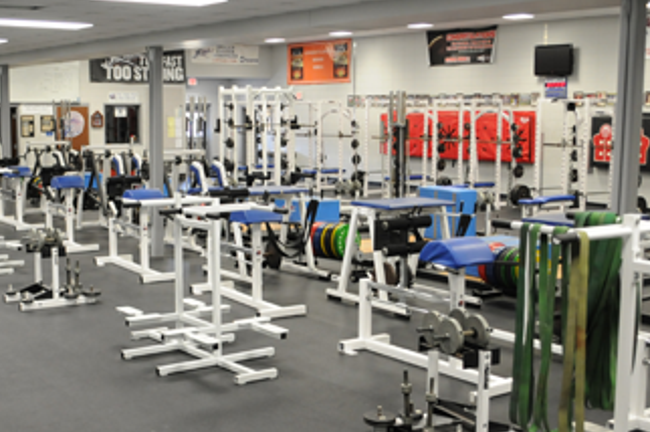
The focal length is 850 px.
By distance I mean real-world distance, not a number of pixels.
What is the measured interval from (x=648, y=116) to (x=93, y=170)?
28.3ft

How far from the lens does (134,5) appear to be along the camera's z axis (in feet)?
26.0

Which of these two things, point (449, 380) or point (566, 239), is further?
point (449, 380)

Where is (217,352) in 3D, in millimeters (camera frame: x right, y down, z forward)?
(-747, 942, 5793)

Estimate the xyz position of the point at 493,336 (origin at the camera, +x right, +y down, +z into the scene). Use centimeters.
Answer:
(93, 66, 468)

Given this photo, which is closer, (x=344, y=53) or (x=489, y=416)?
(x=489, y=416)

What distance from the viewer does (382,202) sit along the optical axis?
22.1ft

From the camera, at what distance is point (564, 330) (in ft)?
10.4

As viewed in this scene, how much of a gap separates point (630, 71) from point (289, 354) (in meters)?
3.18

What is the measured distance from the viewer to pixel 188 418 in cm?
473

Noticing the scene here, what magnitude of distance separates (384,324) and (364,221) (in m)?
1.17

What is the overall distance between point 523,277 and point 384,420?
1.50 m

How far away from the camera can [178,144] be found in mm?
19764

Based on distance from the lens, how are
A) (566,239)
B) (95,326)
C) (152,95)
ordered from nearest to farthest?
(566,239) → (95,326) → (152,95)

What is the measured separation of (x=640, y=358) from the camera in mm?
3851

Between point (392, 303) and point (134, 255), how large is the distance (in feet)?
13.5

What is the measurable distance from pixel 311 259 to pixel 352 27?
2.37 m

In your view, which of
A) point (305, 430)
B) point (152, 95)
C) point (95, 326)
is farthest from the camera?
point (152, 95)

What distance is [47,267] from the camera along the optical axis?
30.6ft

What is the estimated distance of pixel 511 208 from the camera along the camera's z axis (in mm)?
14858

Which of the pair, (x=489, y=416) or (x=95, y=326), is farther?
(x=95, y=326)

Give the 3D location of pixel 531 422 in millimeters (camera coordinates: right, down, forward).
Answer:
(812, 815, 3326)

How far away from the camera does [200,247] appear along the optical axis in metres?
9.94
